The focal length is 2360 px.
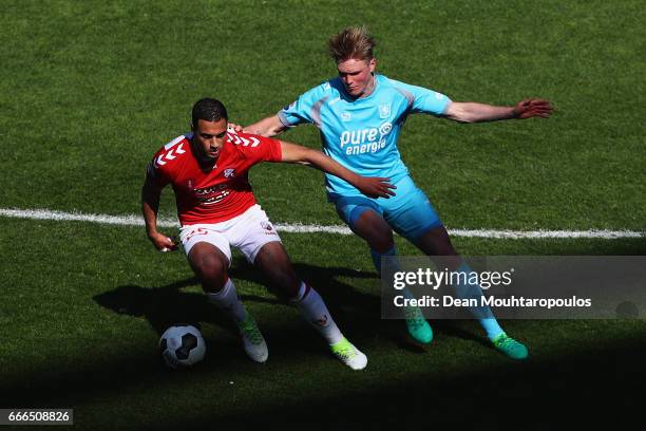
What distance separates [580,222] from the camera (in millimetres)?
26391

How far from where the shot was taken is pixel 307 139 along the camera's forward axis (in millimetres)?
31297

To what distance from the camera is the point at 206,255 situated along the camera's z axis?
19.8m

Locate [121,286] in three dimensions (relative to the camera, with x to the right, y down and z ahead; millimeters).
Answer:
(-1990, 705, 23328)

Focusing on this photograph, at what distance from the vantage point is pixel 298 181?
1141 inches

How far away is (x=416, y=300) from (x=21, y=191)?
304 inches

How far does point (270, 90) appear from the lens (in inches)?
1345

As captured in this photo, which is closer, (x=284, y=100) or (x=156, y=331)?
(x=156, y=331)

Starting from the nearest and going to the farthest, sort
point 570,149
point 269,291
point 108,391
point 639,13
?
1. point 108,391
2. point 269,291
3. point 570,149
4. point 639,13

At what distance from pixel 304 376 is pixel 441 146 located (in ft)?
38.0

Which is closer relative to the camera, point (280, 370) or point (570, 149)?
point (280, 370)

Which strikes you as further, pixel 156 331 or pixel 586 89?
pixel 586 89

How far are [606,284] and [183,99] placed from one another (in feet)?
39.0

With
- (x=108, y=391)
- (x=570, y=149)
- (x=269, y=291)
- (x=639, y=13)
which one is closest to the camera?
(x=108, y=391)

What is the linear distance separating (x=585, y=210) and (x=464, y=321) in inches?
221

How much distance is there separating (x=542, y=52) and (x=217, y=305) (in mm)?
16607

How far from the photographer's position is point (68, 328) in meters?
21.4

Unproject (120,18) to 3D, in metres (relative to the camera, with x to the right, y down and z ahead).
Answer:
(-3.26, -3.18, 38.03)

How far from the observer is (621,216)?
26.7 m

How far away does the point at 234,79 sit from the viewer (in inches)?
1369

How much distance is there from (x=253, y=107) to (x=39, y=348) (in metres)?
13.0

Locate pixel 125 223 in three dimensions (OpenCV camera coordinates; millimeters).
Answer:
(-2225, 89, 26500)

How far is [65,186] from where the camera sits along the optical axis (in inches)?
1122
